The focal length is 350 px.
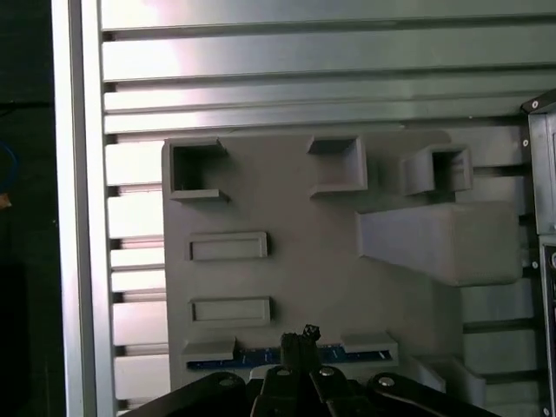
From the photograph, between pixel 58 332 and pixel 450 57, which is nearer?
pixel 450 57

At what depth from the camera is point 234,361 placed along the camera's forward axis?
0.754ft

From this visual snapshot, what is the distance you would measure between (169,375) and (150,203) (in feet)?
0.418

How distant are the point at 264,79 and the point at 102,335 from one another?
0.228m

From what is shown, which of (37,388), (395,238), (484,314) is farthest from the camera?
(37,388)

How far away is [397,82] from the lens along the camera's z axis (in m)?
0.266

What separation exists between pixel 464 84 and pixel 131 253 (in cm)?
28.7

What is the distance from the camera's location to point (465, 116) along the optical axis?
266mm

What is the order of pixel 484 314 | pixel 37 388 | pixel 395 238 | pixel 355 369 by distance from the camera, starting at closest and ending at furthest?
pixel 395 238, pixel 355 369, pixel 484 314, pixel 37 388

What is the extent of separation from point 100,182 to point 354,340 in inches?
8.63

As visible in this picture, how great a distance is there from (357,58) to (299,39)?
47mm

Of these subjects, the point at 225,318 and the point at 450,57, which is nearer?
the point at 225,318

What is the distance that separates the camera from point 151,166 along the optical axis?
259 mm

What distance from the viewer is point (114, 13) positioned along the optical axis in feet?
0.862

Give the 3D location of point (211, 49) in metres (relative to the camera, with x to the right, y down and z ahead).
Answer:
(-0.050, -0.126, 0.263)

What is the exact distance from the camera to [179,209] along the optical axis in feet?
0.828

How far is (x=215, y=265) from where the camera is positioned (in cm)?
25.1

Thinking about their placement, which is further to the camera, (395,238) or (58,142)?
(58,142)

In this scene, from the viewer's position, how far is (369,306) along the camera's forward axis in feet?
0.830

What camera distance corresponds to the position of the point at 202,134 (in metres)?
0.261

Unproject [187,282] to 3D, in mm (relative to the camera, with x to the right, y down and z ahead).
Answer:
(-65, 51, 250)

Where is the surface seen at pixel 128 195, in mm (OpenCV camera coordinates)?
(-112, -13, 259)

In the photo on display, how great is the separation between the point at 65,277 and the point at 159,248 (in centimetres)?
7.3
